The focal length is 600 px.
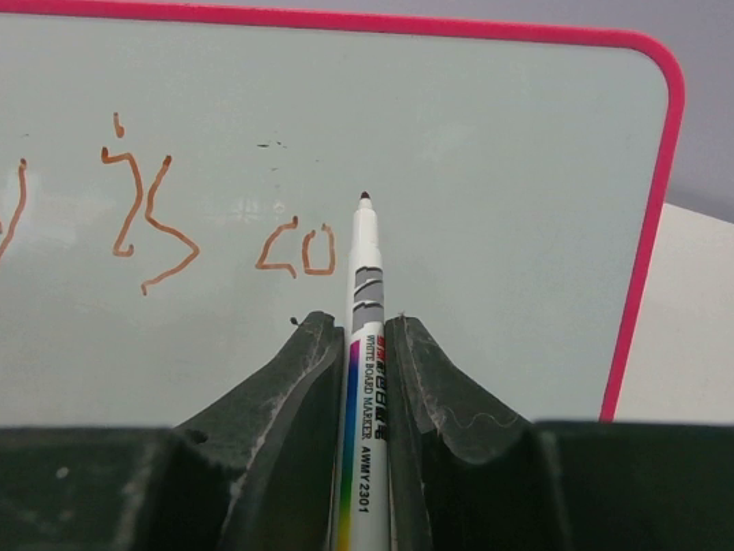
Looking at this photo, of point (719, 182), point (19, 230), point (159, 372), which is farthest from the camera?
point (719, 182)

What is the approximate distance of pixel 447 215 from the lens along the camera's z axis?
9.30 inches

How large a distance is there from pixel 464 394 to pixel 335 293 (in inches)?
6.28

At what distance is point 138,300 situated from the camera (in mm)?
245

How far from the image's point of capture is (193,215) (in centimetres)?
23.3

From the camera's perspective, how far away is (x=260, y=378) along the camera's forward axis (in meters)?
0.098

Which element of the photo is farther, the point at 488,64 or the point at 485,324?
the point at 485,324

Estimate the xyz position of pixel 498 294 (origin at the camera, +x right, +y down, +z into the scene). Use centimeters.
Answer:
(5.5, 0.8, 24.8)

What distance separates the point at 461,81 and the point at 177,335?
0.506 ft

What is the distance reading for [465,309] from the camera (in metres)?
0.250

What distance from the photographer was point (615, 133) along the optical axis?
224mm

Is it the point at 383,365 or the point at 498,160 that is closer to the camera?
the point at 383,365

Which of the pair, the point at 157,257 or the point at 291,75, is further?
the point at 157,257

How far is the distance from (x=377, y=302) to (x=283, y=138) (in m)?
0.104

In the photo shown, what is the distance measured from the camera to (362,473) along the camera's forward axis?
4.35 inches

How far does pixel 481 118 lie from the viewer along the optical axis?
0.729 ft

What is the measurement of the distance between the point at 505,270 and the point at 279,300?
0.308 feet

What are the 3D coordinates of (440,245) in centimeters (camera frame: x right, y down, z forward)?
(3.0, -1.2, 24.1)

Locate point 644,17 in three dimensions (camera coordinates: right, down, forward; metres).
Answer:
(0.212, -0.197, 0.439)

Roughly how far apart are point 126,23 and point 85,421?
169 millimetres

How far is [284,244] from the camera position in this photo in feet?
0.783

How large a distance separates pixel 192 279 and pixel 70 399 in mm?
80

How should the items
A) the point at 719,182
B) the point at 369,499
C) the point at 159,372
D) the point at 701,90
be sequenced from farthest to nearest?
the point at 719,182 → the point at 701,90 → the point at 159,372 → the point at 369,499
